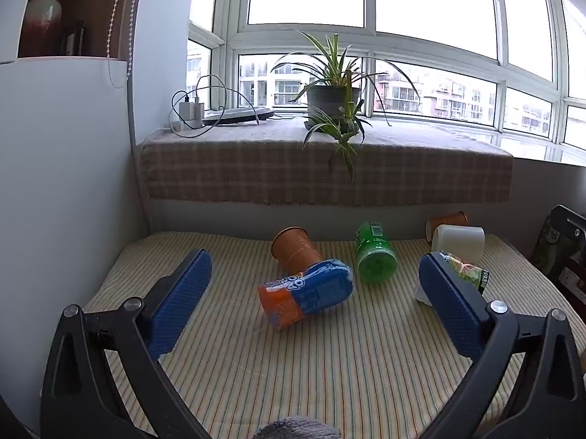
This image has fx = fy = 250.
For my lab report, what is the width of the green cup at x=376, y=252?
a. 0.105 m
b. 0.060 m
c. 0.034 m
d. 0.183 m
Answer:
b. 0.060 m
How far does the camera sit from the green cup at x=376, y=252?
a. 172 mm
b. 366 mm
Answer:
b. 366 mm
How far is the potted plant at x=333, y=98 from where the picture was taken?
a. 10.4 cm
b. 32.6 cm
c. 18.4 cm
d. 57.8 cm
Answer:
d. 57.8 cm
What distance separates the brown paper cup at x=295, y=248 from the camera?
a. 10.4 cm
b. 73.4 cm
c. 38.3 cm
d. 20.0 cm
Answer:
c. 38.3 cm
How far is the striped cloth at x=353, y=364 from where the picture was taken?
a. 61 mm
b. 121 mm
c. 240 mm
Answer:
c. 240 mm
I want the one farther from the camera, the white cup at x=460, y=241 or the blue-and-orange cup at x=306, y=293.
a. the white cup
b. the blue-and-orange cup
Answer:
a. the white cup
